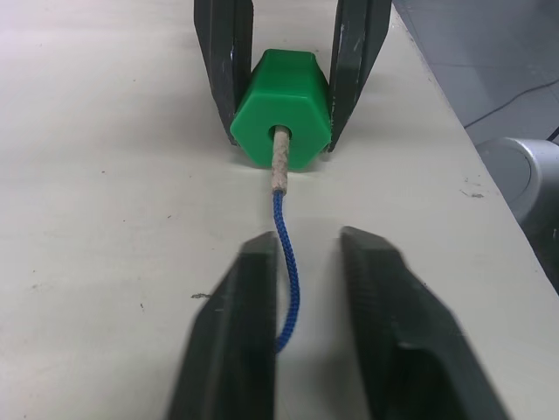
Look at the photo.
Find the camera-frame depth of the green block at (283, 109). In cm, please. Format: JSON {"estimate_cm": 10.0}
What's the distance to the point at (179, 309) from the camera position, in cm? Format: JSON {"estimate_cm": 9.1}
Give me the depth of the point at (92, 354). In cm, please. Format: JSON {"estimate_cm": 8.6}
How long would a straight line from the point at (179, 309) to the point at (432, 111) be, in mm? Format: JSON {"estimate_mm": 125}
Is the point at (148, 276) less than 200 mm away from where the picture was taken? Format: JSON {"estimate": true}
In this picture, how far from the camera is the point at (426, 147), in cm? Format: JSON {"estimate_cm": 13.1}
